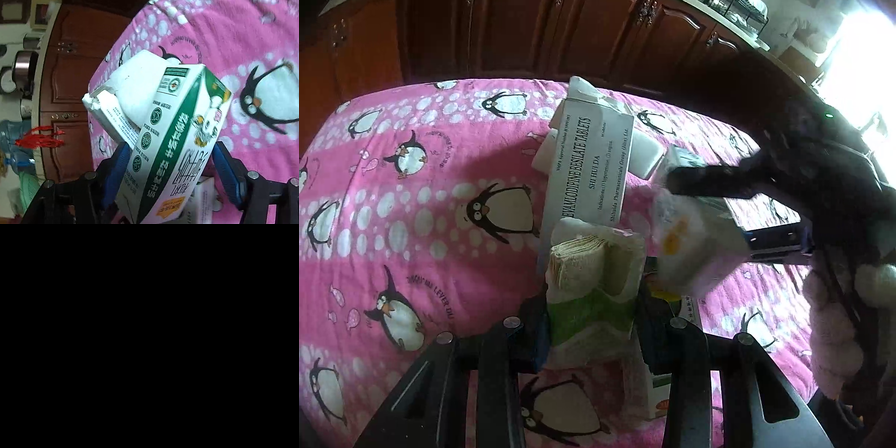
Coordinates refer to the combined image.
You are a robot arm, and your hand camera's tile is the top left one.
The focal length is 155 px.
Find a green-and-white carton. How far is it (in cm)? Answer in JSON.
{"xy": [180, 140], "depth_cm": 8.6}
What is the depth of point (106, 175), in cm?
7.6
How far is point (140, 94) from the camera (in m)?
0.12
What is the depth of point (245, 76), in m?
0.11
